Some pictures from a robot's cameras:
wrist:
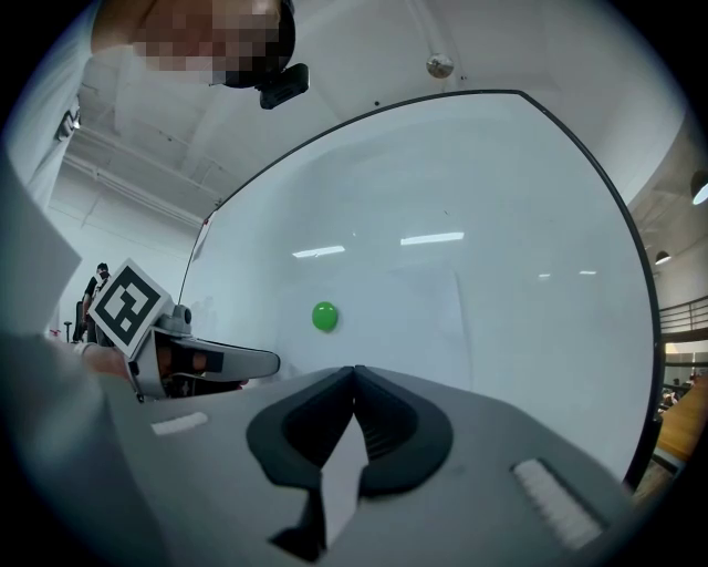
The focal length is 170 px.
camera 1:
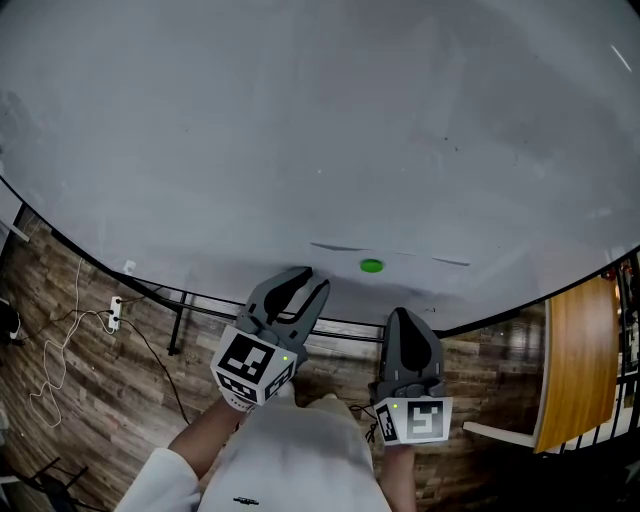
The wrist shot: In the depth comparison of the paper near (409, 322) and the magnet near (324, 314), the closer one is the paper.
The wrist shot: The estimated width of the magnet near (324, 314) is 29 mm.
